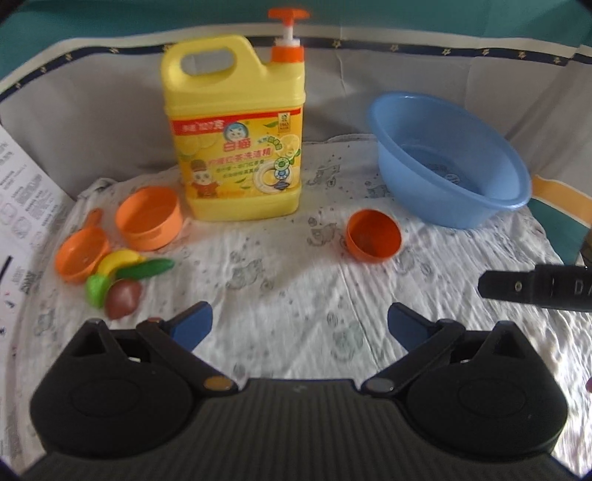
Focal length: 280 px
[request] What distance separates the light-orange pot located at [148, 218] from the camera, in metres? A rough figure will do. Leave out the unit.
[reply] 0.34
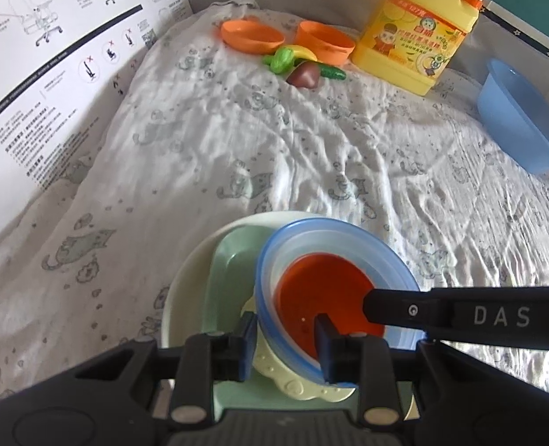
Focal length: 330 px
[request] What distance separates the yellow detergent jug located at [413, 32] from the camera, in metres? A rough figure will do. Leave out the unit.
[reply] 0.41
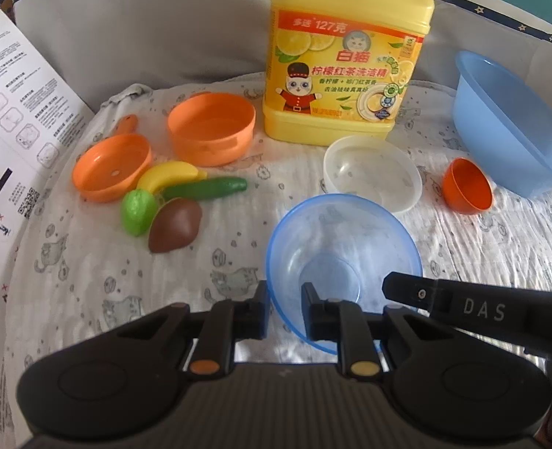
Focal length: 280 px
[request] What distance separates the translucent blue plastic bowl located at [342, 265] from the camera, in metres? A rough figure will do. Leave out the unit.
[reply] 0.20
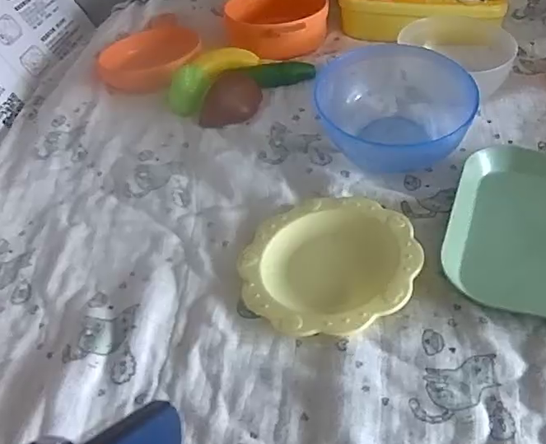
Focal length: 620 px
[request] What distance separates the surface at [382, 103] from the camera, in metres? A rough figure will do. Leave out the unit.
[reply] 0.44
